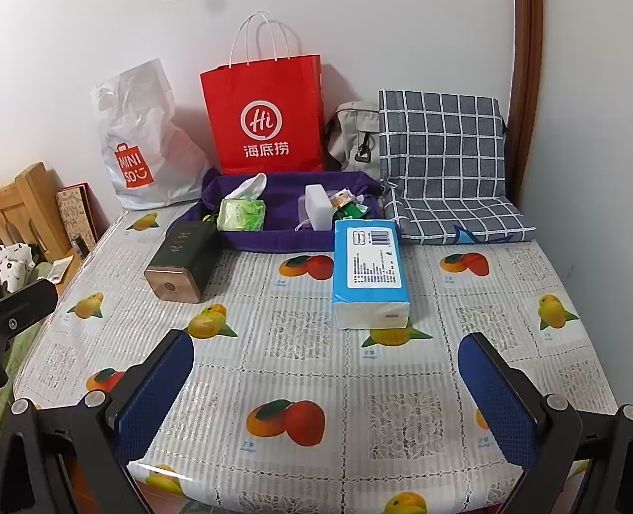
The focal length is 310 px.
Tell me the distance from the camera to the fruit-print tablecloth at <320, 355>. The camera sees the fruit-print tablecloth at <320, 355> at a depth of 35.8 centimeters.
Depth difference? the white sponge block at <319, 206> vs. the surface at <156, 400>. Depth-wise, the white sponge block at <319, 206> exceeds the surface at <156, 400> by 41.2 centimeters.
How big is the depth gap between the white crumpled tissue at <247, 187> and the blue-and-white tissue pack at <370, 277>? Seen from the camera, the white crumpled tissue at <247, 187> lies further off than the blue-and-white tissue pack at <370, 277> by about 17.5 centimeters.
I'd like to know which is nearer the camera: the purple cloth tray at <287, 190> or the green tissue packet at <243, 213>. Between the purple cloth tray at <287, 190> and the green tissue packet at <243, 213>, the one more in the foreground is the green tissue packet.
Compute the depth of the dark tin box at <181, 264> in camera coordinates. The dark tin box at <181, 264> appears at a camera distance of 40.7 centimeters.
Relative to the camera, is the surface at <396, 247> nearer than the surface at <400, 200>? Reply YES or NO. YES
Which sits in front relative to the camera, the surface at <492, 192> or the surface at <125, 99>? When the surface at <492, 192> and the surface at <125, 99> are compared by distance to the camera, the closer is the surface at <125, 99>.
